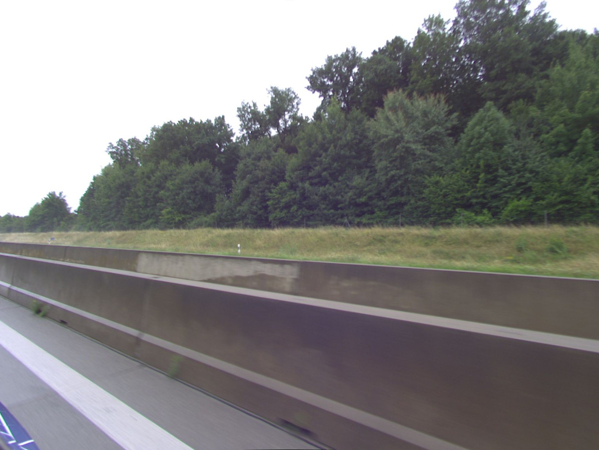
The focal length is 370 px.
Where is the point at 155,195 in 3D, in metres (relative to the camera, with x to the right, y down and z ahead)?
(-28.46, -5.62, 73.07)

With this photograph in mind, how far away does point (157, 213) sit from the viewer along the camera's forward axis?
235 feet

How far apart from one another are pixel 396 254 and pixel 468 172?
1304 cm

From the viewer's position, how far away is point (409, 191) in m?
39.6

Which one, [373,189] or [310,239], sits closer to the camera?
[310,239]

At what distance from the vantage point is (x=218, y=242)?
4272 cm

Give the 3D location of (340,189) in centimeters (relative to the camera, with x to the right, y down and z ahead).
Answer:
(489, -403, 4445)

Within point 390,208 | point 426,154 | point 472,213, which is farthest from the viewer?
point 390,208

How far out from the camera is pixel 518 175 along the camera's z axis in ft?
105

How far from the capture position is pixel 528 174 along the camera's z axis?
3187 cm

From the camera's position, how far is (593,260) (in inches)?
778

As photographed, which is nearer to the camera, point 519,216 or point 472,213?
point 519,216

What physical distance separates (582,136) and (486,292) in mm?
34151

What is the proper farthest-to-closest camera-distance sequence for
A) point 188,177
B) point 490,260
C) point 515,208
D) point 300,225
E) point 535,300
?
point 188,177 → point 300,225 → point 515,208 → point 490,260 → point 535,300

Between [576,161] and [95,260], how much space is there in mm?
39020

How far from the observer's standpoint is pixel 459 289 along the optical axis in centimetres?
489

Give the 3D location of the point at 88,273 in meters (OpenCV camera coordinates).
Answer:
(-7.07, 1.58, 12.40)

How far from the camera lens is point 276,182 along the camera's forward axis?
176ft

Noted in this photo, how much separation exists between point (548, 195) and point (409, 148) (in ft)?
41.5

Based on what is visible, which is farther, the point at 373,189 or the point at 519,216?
the point at 373,189

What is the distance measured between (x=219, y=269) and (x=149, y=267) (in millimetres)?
3011

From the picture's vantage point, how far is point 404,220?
133 feet

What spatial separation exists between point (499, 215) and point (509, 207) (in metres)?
1.90
